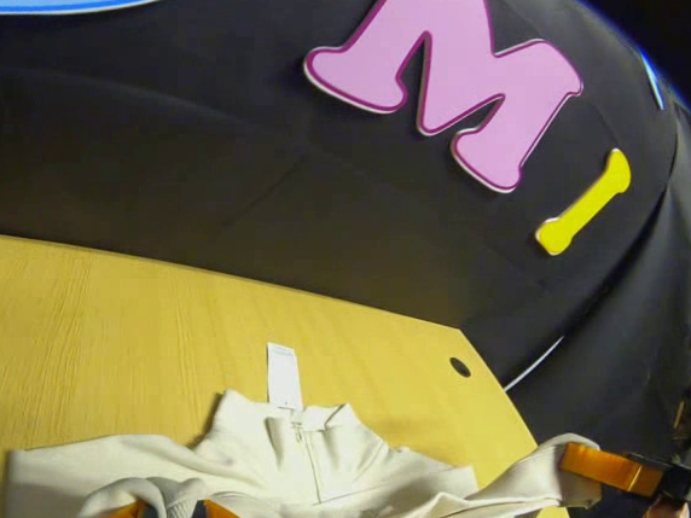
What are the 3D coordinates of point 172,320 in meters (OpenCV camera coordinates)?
(-0.192, 0.077, 0.395)

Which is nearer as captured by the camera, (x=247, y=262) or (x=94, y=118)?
(x=94, y=118)

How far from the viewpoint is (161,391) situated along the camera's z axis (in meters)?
0.302

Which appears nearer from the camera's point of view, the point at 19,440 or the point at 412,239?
the point at 19,440

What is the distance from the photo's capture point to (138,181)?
1.223ft

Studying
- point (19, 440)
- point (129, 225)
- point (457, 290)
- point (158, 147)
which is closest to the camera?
point (19, 440)

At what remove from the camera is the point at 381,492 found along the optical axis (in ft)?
1.098

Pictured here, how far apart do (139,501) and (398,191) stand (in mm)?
462

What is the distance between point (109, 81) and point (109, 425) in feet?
1.169

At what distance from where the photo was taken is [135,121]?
1.048 ft

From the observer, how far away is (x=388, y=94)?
14.91 inches

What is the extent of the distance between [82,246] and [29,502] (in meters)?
0.373

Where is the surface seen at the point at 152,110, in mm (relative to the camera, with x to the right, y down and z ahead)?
(-163, -172, 318)

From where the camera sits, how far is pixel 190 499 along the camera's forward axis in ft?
0.352

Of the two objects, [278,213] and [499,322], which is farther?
[499,322]

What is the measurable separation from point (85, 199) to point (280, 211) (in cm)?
23.3

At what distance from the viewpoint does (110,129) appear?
315 mm

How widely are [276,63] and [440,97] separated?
17.9cm

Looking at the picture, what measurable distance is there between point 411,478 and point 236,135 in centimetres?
44.9

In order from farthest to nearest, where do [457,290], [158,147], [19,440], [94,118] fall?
[457,290] > [158,147] > [94,118] > [19,440]

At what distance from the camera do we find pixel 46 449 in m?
0.181

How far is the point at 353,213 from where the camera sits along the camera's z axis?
503 millimetres

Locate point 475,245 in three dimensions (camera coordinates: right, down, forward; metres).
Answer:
(0.209, -0.032, 0.592)
